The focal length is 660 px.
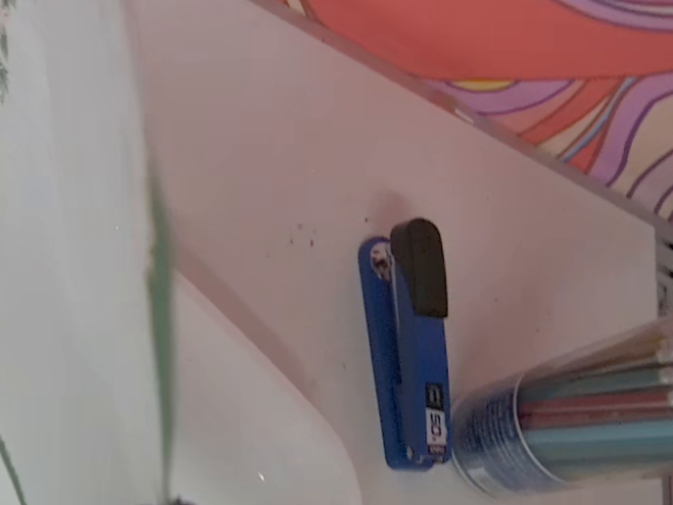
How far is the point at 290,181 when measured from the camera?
0.53m

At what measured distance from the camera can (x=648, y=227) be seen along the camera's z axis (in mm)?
714

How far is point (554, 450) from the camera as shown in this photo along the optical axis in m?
0.44

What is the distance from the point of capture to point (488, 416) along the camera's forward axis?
0.48 m

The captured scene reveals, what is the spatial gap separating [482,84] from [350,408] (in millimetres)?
340

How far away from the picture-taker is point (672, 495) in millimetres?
615

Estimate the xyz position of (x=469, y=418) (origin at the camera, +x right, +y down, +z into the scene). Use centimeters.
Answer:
(8.1, 10.0, 49.4)

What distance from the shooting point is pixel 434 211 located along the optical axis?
588 mm

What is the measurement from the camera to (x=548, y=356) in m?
0.59

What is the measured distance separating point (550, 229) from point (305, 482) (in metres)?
0.35

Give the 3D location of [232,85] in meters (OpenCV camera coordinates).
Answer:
(-0.089, -0.130, 0.533)

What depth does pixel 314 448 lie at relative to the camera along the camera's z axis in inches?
15.06

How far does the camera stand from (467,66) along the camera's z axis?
65.8cm

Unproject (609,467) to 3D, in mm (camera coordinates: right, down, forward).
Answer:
(137, 104, 416)
